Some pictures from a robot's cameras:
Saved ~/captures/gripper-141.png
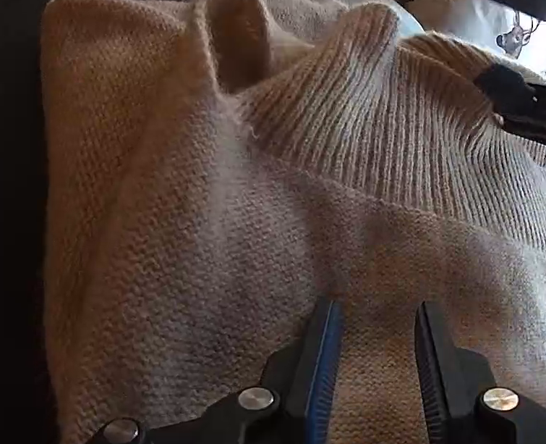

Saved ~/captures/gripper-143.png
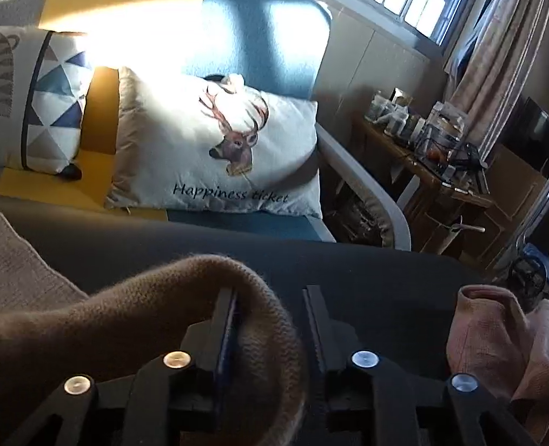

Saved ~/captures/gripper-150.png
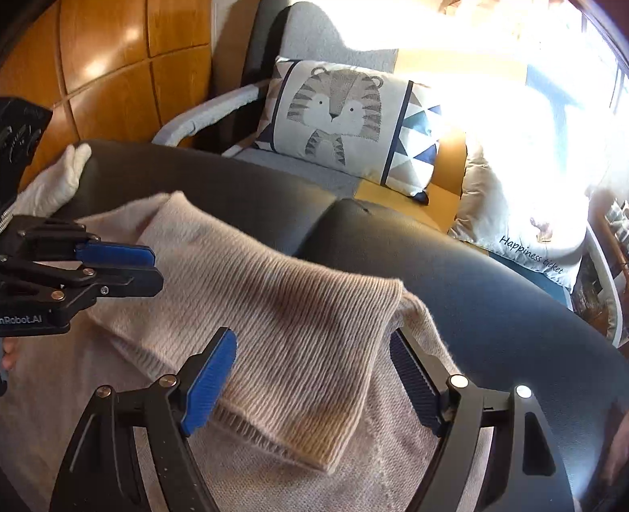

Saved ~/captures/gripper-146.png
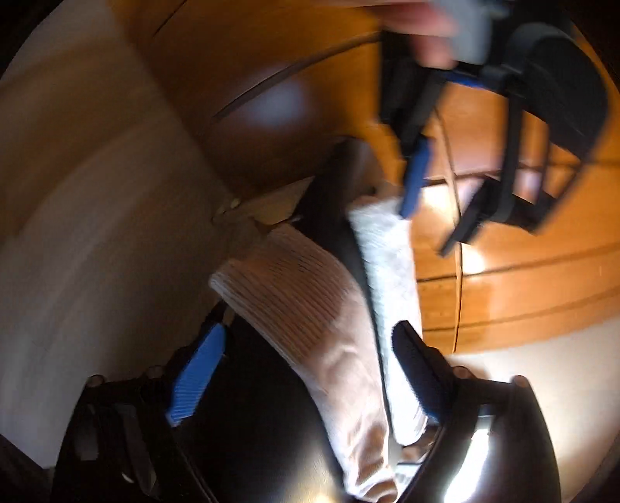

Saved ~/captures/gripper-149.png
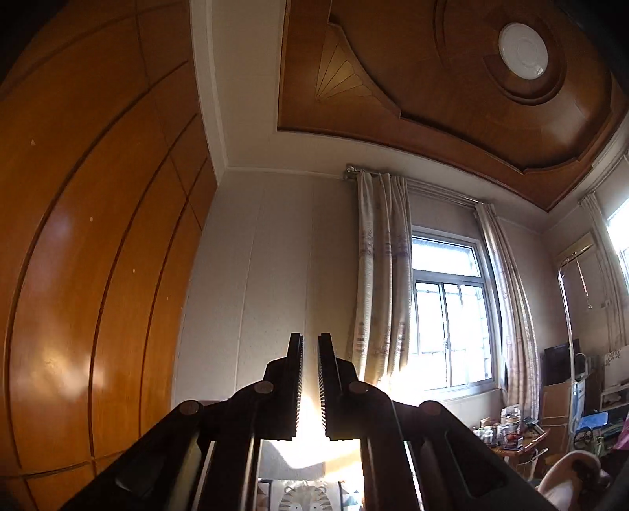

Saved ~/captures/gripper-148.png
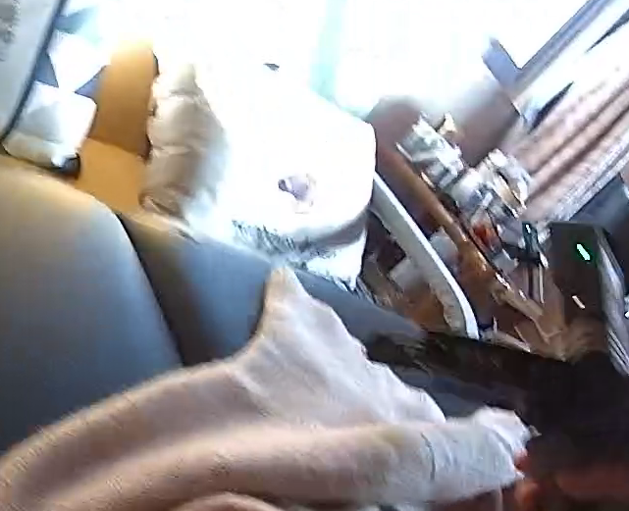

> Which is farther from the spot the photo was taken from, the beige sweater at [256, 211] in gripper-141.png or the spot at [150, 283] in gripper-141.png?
the beige sweater at [256, 211] in gripper-141.png
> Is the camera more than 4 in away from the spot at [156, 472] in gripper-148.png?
yes
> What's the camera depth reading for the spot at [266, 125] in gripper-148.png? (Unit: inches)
34.9 in
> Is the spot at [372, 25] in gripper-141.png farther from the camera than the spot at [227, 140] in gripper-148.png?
no
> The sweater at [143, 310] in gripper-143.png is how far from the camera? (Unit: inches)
4.6 in
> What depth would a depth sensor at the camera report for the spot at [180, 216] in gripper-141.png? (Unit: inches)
4.0 in
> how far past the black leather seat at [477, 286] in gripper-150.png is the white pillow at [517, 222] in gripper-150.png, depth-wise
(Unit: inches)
9.8 in
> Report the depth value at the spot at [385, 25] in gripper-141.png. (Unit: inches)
6.8 in
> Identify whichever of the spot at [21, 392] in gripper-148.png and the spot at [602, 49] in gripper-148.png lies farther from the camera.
the spot at [602, 49] in gripper-148.png
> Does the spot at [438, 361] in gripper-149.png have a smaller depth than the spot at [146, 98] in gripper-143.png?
no
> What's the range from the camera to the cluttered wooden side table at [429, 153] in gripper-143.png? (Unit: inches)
43.8 in
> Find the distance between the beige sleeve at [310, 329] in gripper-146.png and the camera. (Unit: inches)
5.1 in
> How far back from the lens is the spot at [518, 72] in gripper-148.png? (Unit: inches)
75.5 in
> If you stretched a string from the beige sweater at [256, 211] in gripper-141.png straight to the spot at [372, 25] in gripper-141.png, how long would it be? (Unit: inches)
4.1 in
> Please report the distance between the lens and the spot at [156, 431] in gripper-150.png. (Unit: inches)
1.6 in
